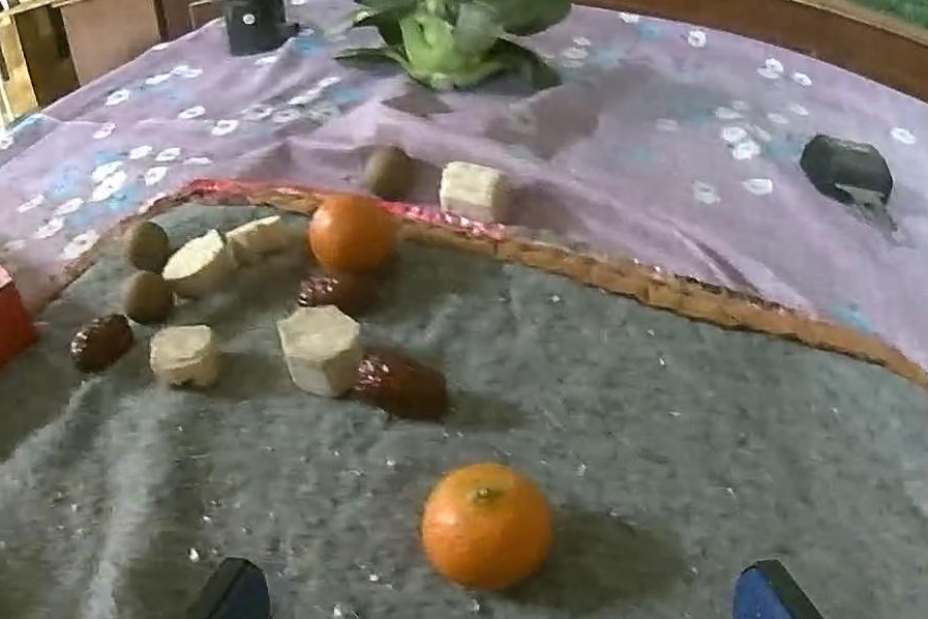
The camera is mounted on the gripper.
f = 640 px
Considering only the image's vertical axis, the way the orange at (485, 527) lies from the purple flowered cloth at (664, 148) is down.
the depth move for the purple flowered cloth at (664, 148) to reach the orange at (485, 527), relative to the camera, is closer
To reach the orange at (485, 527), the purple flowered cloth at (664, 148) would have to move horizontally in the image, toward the left.
